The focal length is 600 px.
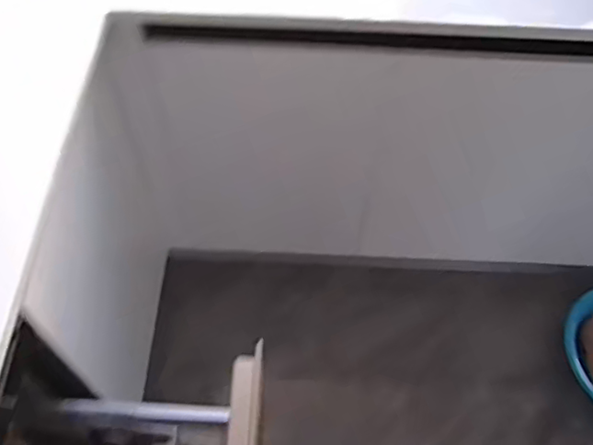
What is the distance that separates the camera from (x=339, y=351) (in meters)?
1.478

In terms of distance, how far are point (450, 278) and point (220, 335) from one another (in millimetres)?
586

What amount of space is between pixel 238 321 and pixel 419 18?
0.791 metres

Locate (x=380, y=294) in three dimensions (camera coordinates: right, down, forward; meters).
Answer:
(0.212, 0.187, 1.494)

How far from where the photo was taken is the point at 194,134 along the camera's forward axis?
3.944 ft

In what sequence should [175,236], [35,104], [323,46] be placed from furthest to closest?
1. [175,236]
2. [323,46]
3. [35,104]

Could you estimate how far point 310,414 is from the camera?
4.738ft

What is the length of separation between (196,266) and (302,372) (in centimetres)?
37.3

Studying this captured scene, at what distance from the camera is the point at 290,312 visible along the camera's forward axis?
4.772 ft

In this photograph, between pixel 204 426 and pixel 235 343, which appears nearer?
pixel 204 426

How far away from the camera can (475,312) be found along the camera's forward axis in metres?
1.479

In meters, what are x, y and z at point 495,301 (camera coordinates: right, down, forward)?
(0.493, 0.199, 1.462)

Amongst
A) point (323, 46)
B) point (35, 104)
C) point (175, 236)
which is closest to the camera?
point (35, 104)

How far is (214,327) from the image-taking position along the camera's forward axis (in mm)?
1400

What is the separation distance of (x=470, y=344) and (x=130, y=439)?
92.9 cm

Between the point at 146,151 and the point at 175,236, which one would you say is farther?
the point at 175,236

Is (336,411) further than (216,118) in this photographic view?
Yes

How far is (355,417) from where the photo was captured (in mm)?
1458

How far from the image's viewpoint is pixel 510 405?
1456 millimetres

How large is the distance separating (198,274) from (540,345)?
0.849 m

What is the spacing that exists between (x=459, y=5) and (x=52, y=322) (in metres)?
0.804

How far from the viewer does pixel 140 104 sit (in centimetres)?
109.6

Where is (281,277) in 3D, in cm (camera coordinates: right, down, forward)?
(-3.5, 13.8, 144.4)
